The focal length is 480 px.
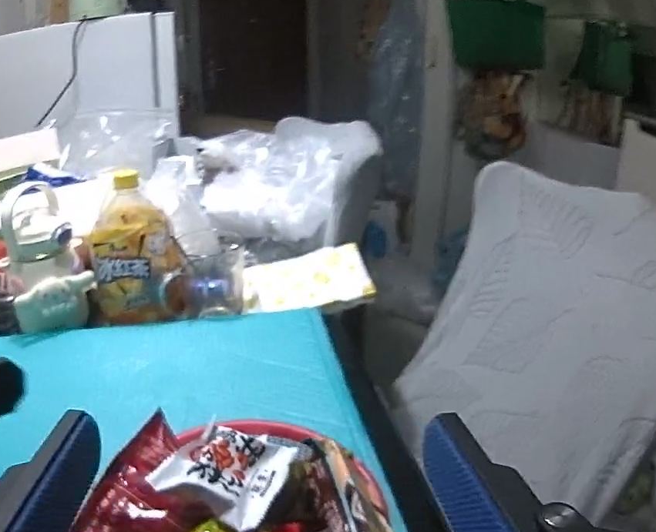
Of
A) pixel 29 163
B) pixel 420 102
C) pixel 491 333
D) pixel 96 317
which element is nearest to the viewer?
pixel 96 317

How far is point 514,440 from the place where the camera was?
1.754 feet

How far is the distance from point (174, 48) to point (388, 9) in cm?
151.9

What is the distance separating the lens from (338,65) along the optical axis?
3381 mm

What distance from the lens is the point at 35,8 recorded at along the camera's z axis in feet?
4.332

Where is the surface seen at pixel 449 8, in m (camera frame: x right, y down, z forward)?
(0.532, -1.061, 1.726)

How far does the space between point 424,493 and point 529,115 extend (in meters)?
2.167

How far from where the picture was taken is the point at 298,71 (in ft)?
12.476

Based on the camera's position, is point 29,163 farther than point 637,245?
Yes

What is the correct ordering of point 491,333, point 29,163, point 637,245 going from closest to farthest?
point 637,245 < point 491,333 < point 29,163

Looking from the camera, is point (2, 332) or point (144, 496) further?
point (2, 332)

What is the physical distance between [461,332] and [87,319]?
1.697 ft

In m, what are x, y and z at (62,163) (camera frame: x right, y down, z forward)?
(-0.469, -0.190, 0.741)

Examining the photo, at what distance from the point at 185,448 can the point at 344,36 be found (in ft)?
11.509

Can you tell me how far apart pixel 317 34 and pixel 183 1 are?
1142 millimetres

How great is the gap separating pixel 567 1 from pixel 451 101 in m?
0.890

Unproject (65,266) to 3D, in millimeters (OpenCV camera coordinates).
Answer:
(-304, -2, 495)

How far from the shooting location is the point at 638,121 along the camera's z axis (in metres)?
1.341

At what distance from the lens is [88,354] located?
18.43 inches

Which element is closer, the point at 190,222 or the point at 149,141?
the point at 190,222

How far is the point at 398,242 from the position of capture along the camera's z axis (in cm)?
233.6

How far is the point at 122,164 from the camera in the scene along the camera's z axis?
0.743 metres

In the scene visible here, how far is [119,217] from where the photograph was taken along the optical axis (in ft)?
1.633
